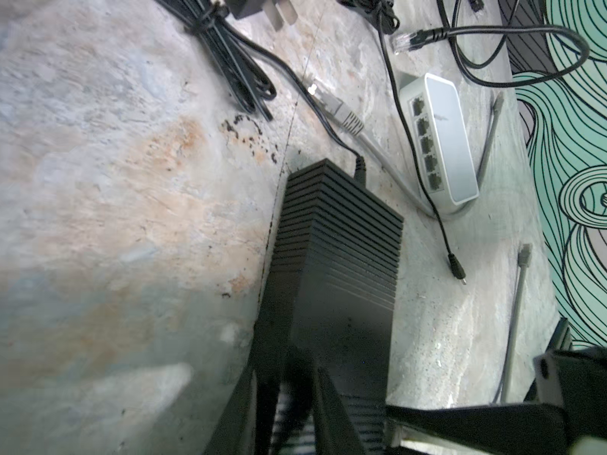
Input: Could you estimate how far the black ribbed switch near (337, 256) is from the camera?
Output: 4.4in
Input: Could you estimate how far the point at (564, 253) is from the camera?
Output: 22.8in
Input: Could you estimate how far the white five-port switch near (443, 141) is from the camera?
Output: 8.7in
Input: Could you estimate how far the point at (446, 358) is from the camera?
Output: 8.8in
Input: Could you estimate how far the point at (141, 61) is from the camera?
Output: 3.7in
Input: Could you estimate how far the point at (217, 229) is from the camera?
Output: 4.2in
